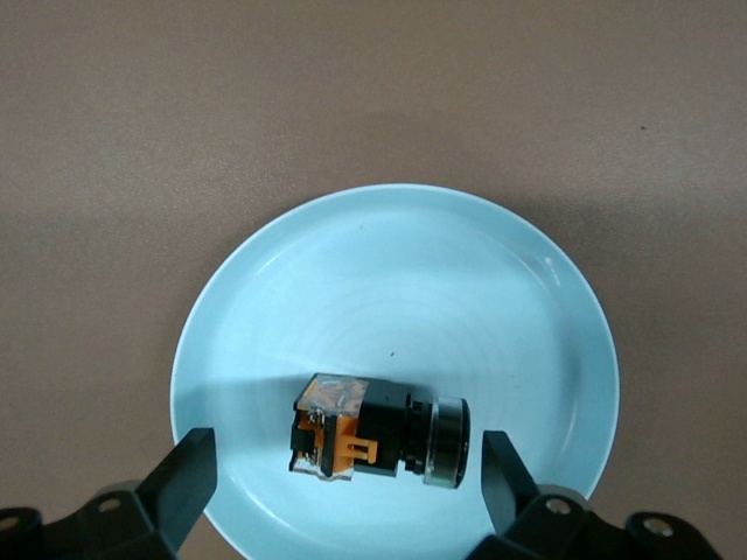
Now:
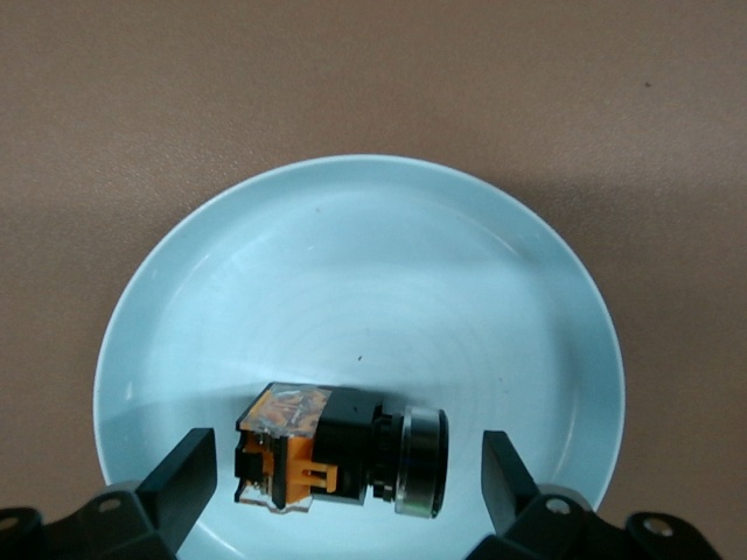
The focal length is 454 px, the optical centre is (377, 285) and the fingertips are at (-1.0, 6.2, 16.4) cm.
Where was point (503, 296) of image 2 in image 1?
[516, 304]
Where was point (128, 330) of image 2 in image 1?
[200, 327]
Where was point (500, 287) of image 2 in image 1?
[513, 296]
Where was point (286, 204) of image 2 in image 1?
[335, 223]
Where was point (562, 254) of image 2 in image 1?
[567, 270]
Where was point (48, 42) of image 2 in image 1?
[143, 84]
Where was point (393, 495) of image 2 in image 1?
[423, 468]
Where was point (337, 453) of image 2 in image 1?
[377, 431]
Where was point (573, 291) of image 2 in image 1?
[576, 301]
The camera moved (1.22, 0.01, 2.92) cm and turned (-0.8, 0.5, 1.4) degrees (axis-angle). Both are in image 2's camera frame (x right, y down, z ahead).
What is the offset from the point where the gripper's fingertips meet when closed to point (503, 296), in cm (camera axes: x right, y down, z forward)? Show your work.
Match in image 1: (516, 304)
Lens distortion: small
Corrected for the turn = (516, 304) rotated by (0.8, -0.5, -1.4) degrees = (512, 294)
Parallax in x = 512 − 503 = 9 px, too small to triangulate
Estimated depth ≈ 16.7 cm
Right of the camera = (x − centre x) × depth / focal length = (503 − 377) × 16.7 / 454 = 4.6 cm
Down from the camera = (y − centre y) × depth / focal length = (296 − 285) × 16.7 / 454 = 0.4 cm
From the fingertips = (right, down, depth) − fingertips = (4.6, 0.4, 16.7) − (-1.0, 6.2, 16.4) = (5.6, -5.8, 0.3) cm
Is that point where the fingertips would close? no
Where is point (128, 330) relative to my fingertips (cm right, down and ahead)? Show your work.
Match in image 1: (200, 327)
Lens distortion: small
Corrected for the turn = (200, 327) rotated by (0.8, -0.5, -1.4) degrees = (197, 325)
Parallax in x = 197 − 128 = 69 px
Pixels from centre = 197 − 377 = -180 px
Depth = (focal length × move right − pixels from centre × move ahead) / parallax = (454 × 1.22 − (-180) × 2.92) / 69 = (553.88 − (-525.6)) / 69 = 1079.48 / 69 = 15.6 cm
Right of the camera = (x − centre x) × depth / focal length = (128 − 377) × 15.6 / 454 = -8.6 cm
Down from the camera = (y − centre y) × depth / focal length = (330 − 285) × 15.6 / 454 = 1.5 cm
From the fingertips = (right, down, depth) − fingertips = (-8.6, 1.5, 15.6) − (-1.0, 6.2, 16.4) = (-7.6, -4.7, -0.8) cm
Is that point where the fingertips would close? no
